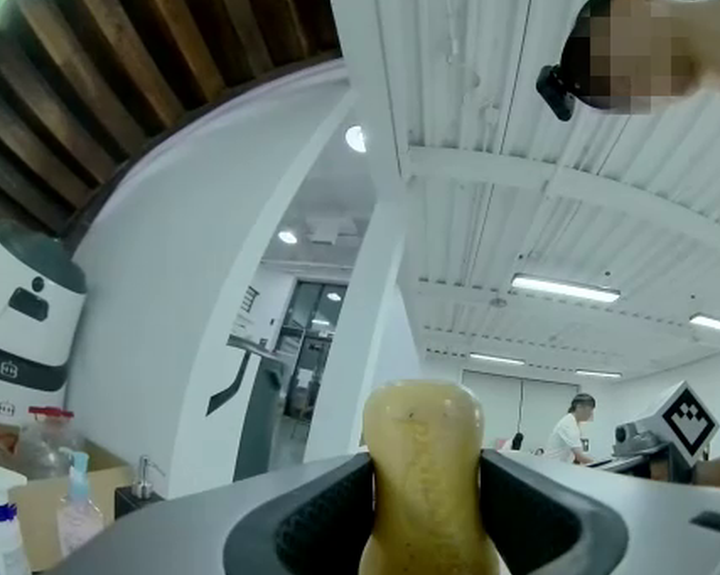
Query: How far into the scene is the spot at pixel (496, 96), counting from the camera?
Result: 4.0 feet
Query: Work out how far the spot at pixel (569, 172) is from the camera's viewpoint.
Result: 4.4 feet
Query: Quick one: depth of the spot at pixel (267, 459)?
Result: 4.0 feet
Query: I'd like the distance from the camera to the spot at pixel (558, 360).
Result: 11.6 feet
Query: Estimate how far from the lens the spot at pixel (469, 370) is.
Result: 15.0 feet
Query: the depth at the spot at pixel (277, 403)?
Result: 4.4 feet
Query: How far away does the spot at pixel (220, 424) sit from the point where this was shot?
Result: 3.2 feet
